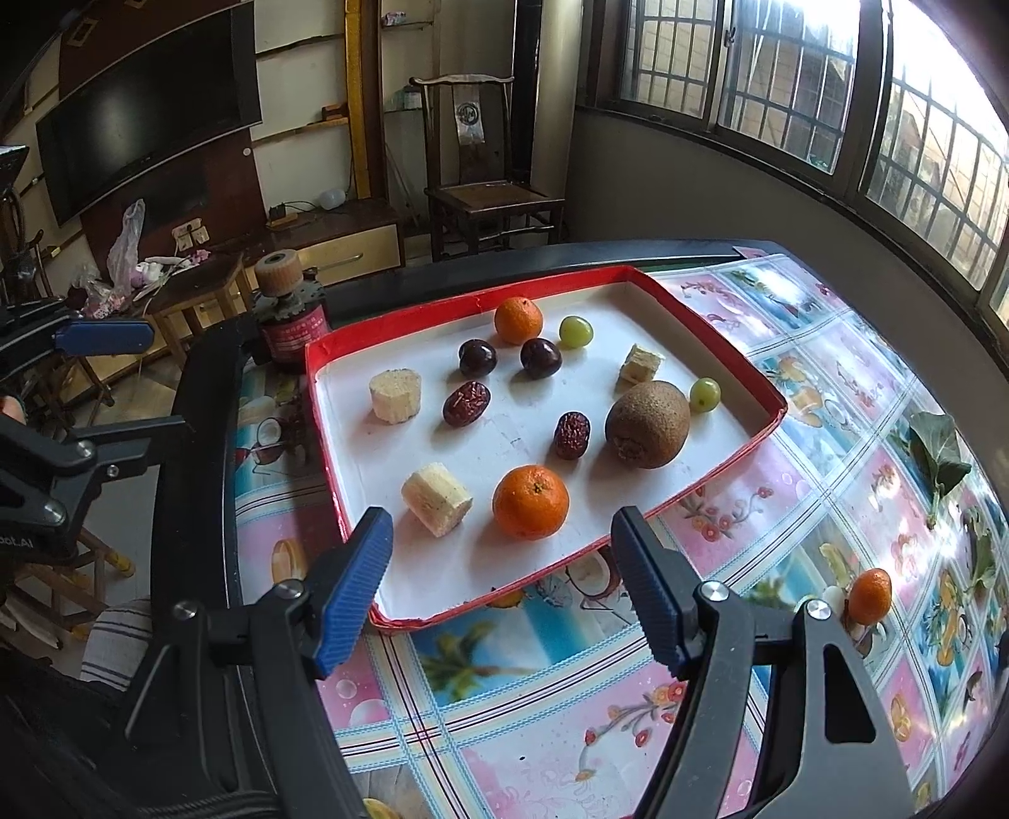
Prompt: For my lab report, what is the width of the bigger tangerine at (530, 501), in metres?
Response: 0.036 metres or so.

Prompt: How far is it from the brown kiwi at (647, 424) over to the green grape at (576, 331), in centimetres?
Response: Approximately 10.7 centimetres.

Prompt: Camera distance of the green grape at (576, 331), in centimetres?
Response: Depth: 27.8 centimetres.

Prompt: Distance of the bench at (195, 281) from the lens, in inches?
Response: It's 38.0 inches away.

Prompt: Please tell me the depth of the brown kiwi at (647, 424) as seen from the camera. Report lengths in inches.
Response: It's about 7.8 inches away.

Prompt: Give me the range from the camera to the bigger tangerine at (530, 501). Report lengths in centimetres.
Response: Roughly 17.1 centimetres.

